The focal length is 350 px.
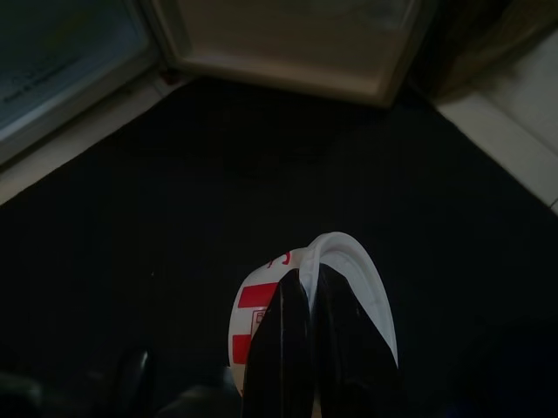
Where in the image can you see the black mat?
(174,192)

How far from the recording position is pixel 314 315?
87 mm

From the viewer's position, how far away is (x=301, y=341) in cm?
7.3

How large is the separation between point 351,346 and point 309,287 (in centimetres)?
2.4

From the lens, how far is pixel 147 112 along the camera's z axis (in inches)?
33.98

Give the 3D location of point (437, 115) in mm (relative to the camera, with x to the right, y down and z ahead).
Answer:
(370, -208, 819)

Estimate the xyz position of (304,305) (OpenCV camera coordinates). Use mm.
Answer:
(6, 24, 83)

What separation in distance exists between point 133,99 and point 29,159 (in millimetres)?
282

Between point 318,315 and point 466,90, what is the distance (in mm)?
913

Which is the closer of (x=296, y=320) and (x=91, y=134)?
(x=296, y=320)

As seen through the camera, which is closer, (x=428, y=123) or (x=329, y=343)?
(x=329, y=343)

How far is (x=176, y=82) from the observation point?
2.910 ft

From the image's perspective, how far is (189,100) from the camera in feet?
2.836

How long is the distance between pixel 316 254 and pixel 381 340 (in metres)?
0.034

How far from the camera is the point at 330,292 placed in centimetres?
8.5

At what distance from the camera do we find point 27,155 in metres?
0.846

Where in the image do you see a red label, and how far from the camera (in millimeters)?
[257, 296], 121 millimeters

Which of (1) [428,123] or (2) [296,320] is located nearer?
(2) [296,320]

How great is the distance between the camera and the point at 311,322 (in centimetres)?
8.6
